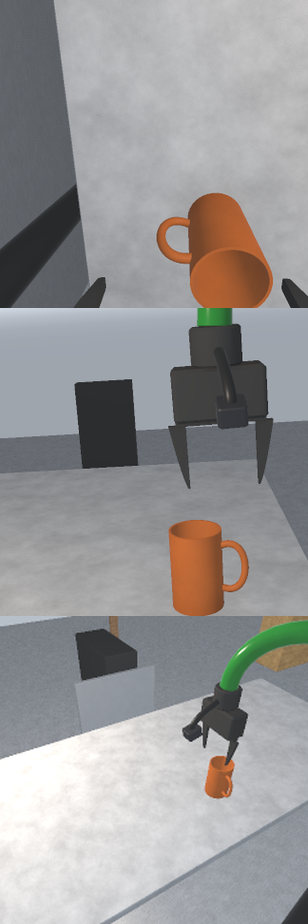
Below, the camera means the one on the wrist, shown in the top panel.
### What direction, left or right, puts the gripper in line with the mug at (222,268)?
Right.

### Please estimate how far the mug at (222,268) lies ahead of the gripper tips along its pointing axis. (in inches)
That'd be 5.6 inches.

